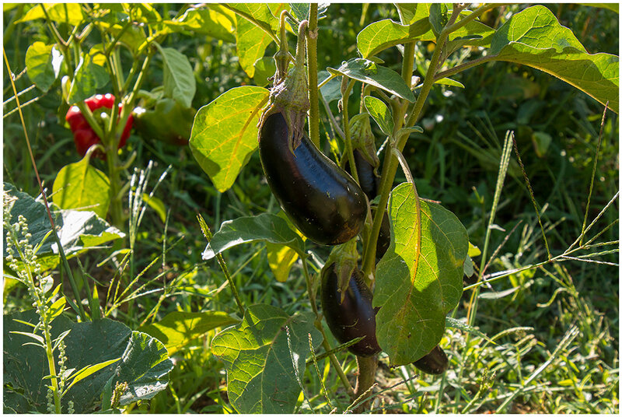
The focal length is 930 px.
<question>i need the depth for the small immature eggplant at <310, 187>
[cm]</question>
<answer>78.9 cm</answer>
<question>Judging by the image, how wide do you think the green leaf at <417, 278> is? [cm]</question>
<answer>7.5 cm</answer>
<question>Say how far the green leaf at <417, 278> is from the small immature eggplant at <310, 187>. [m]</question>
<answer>0.126 m</answer>
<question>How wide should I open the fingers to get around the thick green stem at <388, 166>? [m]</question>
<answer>0.011 m</answer>
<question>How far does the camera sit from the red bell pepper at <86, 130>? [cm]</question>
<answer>136.2 cm</answer>
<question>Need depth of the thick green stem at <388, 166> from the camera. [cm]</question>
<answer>85.7 cm</answer>
